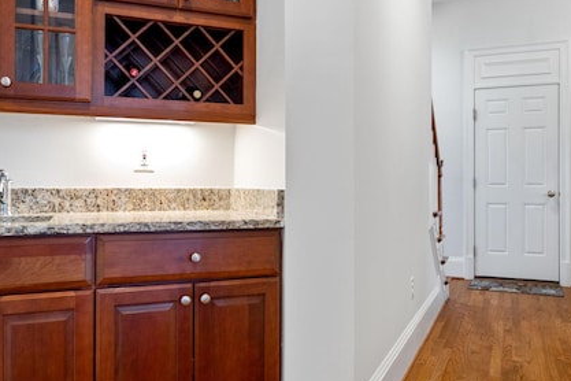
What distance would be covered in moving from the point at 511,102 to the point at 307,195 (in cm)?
427

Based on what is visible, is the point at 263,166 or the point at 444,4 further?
the point at 444,4

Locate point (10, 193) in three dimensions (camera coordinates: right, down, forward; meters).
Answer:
(-1.09, 0.01, 2.07)

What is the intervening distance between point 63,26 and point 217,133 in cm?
79

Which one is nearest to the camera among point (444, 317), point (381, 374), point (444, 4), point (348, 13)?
point (348, 13)

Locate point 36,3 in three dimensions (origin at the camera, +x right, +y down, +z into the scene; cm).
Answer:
(-91, -68, 190)

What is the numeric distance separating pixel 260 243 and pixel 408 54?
183 cm

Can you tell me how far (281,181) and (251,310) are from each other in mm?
477

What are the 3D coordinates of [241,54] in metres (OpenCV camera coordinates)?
(-0.18, -0.57, 2.17)

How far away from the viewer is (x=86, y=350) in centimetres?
170

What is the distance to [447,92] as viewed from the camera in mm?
5694

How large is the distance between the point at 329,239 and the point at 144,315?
0.72m

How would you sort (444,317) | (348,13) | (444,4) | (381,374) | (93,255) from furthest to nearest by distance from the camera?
(444,4)
(444,317)
(381,374)
(348,13)
(93,255)

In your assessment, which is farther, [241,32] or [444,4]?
[444,4]

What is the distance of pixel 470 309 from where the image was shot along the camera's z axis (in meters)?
4.34

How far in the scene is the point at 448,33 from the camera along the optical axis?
5673 mm

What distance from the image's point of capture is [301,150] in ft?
6.32

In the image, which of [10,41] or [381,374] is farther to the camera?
[381,374]

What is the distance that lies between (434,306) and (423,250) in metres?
0.59

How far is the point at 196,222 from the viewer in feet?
5.95

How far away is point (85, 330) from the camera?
170cm

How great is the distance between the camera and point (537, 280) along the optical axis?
5386 millimetres

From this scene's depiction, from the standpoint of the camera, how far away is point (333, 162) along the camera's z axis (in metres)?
1.99
